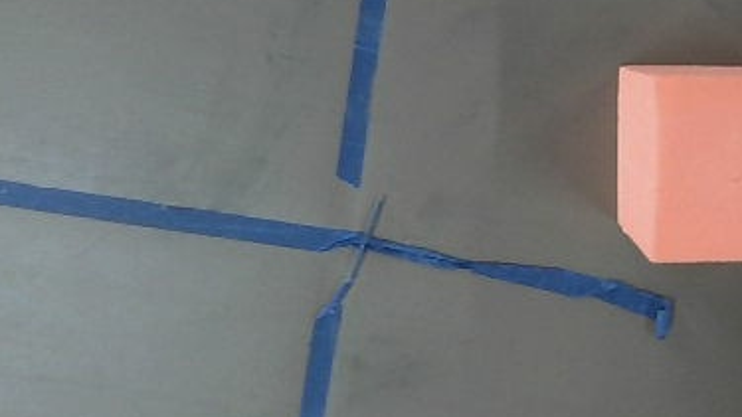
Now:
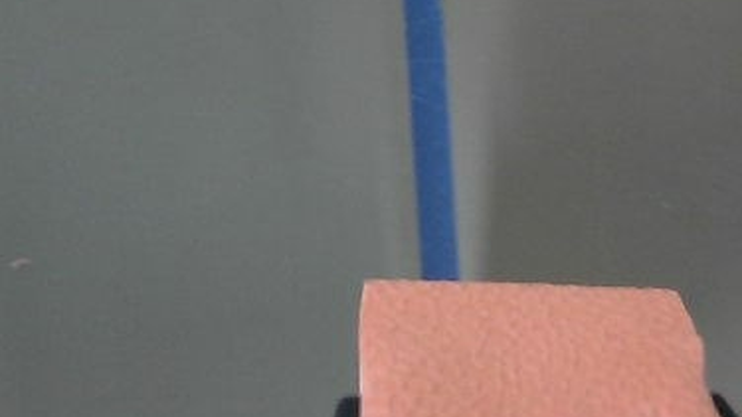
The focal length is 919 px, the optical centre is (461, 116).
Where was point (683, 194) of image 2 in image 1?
out of view
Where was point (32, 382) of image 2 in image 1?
out of view
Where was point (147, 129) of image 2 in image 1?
out of view
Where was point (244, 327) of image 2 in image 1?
out of view
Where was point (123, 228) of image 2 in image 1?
out of view
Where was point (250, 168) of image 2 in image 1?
out of view
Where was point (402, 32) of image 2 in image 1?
out of view
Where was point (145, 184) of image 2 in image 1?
out of view
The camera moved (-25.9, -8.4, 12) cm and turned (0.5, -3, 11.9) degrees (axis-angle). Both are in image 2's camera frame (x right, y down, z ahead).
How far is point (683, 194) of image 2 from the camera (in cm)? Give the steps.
In image 1: out of view, so can't triangulate
Depth by eye ≈ 23.7 cm
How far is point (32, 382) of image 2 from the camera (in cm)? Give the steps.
In image 1: out of view, so can't triangulate
Depth by eye ≈ 24.6 cm
